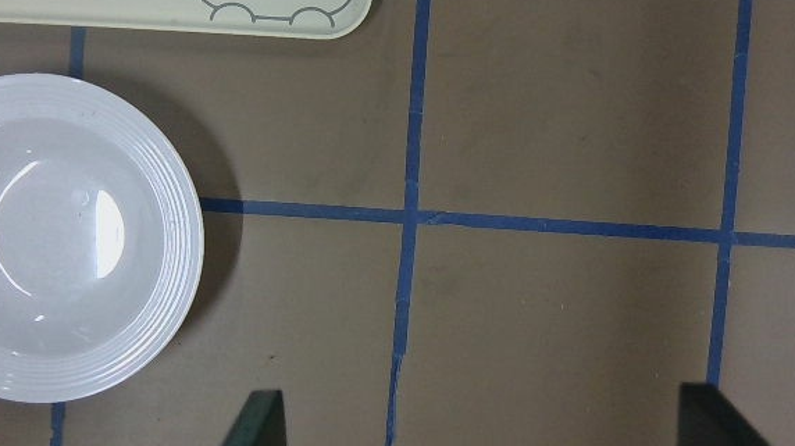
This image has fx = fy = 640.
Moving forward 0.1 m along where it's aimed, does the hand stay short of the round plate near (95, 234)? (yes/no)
Yes

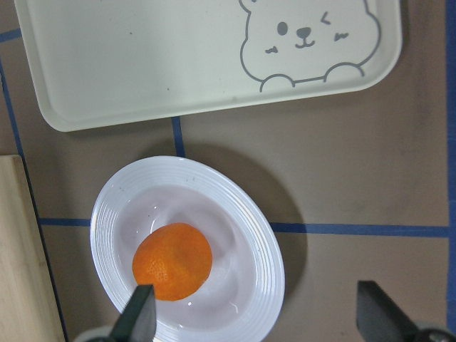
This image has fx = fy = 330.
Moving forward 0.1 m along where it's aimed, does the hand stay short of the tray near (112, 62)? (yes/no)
Yes

